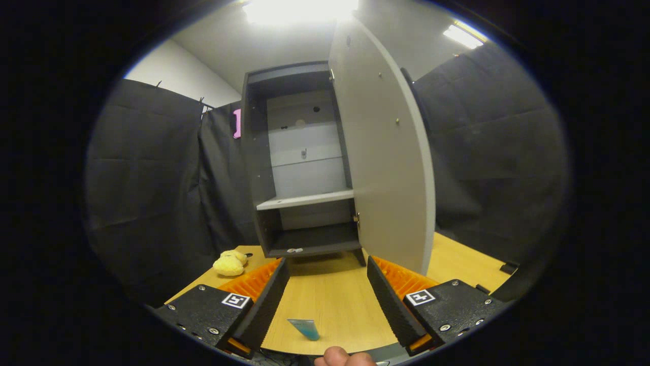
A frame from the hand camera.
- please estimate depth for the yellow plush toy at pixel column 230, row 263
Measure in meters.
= 0.485
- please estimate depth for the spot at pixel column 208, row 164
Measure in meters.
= 0.845
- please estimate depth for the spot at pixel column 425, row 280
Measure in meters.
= 0.084
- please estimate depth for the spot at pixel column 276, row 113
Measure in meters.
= 0.701
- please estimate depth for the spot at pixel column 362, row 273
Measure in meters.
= 0.494
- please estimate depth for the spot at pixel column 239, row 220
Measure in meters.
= 0.903
